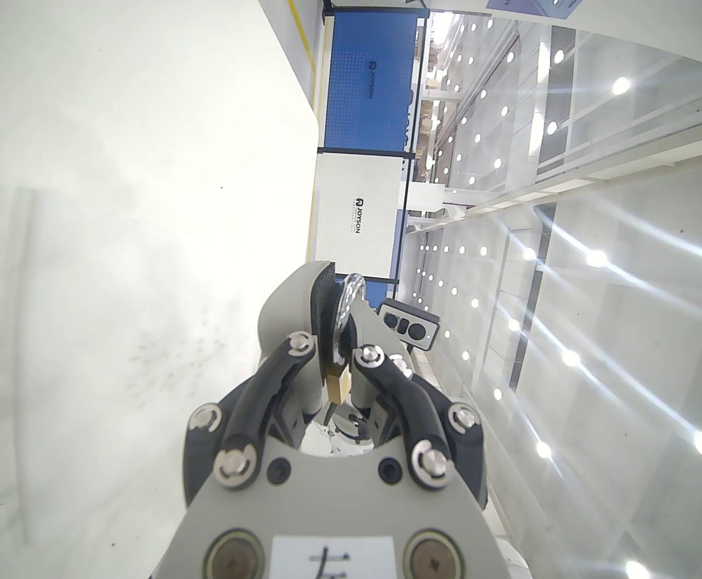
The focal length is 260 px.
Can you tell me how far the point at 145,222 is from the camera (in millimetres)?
181

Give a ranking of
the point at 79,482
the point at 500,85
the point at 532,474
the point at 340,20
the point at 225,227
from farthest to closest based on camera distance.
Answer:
1. the point at 500,85
2. the point at 532,474
3. the point at 340,20
4. the point at 225,227
5. the point at 79,482

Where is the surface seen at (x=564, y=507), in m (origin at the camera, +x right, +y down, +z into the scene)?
(3.207, 3.142, 3.411)

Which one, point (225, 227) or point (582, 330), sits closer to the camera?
point (225, 227)

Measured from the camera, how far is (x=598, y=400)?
3.184 meters

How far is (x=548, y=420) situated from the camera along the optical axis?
3.859 metres

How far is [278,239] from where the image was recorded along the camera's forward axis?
45.9 cm

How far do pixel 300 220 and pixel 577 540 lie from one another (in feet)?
18.131

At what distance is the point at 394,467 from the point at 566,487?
5.418m

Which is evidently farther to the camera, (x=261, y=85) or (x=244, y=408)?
(x=261, y=85)

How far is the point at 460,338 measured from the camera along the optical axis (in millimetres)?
6140

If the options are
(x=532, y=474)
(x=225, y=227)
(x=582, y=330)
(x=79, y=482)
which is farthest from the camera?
(x=532, y=474)

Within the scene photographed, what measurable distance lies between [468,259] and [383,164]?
4.267 metres

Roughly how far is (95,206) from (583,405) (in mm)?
5009

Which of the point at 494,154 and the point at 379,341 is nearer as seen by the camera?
the point at 379,341

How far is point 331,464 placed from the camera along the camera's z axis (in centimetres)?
6.1

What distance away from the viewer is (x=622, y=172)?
287.3 cm

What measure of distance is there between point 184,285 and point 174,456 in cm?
17.5

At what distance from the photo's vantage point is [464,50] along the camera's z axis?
4.737 m

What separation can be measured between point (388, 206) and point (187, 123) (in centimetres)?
270.8

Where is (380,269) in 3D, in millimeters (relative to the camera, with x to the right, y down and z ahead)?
(433, -219, 2879)

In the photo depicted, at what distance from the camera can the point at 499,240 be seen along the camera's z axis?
16.673 ft

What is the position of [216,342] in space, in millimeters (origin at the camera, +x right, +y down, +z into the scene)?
(-144, 61, 301)
